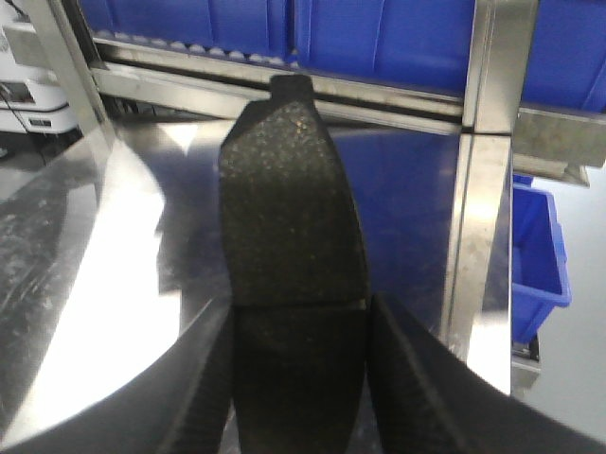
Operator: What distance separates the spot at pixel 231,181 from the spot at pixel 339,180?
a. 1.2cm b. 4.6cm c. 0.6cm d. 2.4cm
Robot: d
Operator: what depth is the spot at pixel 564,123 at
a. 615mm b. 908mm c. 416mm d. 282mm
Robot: a
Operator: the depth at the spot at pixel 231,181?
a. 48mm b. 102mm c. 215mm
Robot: b
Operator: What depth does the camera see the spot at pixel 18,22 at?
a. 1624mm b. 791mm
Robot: b
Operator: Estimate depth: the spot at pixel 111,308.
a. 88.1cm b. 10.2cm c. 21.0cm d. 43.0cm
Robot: d
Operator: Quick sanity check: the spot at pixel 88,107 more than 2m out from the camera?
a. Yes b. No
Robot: b
